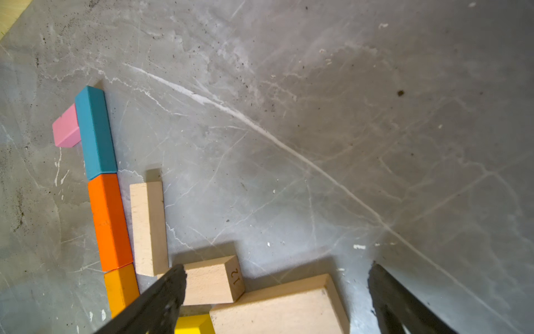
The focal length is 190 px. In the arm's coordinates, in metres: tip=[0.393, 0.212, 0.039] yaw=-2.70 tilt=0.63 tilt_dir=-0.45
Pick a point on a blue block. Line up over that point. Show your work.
Blue block: at (91, 110)
Going straight down, the gripper lands at: (294, 250)
Offset right in the picture ~ -0.220 m
Offset up in the picture ~ 0.107 m
Picture right, in the arm's axes = (cos(yaw), sin(yaw)) = (cos(-2.70), sin(-2.70)) = (-0.904, -0.427)
Picture up, in the arm's axes = (-sin(yaw), cos(yaw)) = (0.427, -0.904)
Move = offset right * picture right + offset up * picture up = -0.220 * (-0.904, -0.427) + 0.107 * (0.427, -0.904) = (0.245, -0.003) m
New position = tip + move = (0.393, 0.212) + (0.245, -0.003) = (0.638, 0.209) m
Length of the move = sqrt(0.245**2 + (-0.003)**2) = 0.245 m
Lined up before moving (within 0.02 m)? 0.245 >= 0.02, so no
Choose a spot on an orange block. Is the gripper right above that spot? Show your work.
Orange block: at (104, 191)
Going straight down, the gripper lands at: (294, 250)
Offset right in the picture ~ -0.197 m
Offset up in the picture ~ 0.028 m
Picture right, in the arm's axes = (cos(yaw), sin(yaw)) = (cos(-2.70), sin(-2.70)) = (-0.904, -0.427)
Picture up, in the arm's axes = (-sin(yaw), cos(yaw)) = (0.427, -0.904)
Move = offset right * picture right + offset up * picture up = -0.197 * (-0.904, -0.427) + 0.028 * (0.427, -0.904) = (0.190, 0.059) m
New position = tip + move = (0.393, 0.212) + (0.190, 0.059) = (0.583, 0.271) m
Length of the move = sqrt(0.190**2 + 0.059**2) = 0.199 m
Lined up (within 0.02 m)? 0.199 >= 0.02, so no
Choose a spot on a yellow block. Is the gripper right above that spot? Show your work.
Yellow block: at (197, 321)
Going straight down, the gripper lands at: (294, 250)
Offset right in the picture ~ -0.076 m
Offset up in the picture ~ -0.063 m
Picture right, in the arm's axes = (cos(yaw), sin(yaw)) = (cos(-2.70), sin(-2.70)) = (-0.904, -0.427)
Picture up, in the arm's axes = (-sin(yaw), cos(yaw)) = (0.427, -0.904)
Move = offset right * picture right + offset up * picture up = -0.076 * (-0.904, -0.427) + (-0.063) * (0.427, -0.904) = (0.042, 0.089) m
New position = tip + move = (0.393, 0.212) + (0.042, 0.089) = (0.435, 0.301) m
Length of the move = sqrt(0.042**2 + 0.089**2) = 0.098 m
Lined up (within 0.02 m)? 0.098 >= 0.02, so no
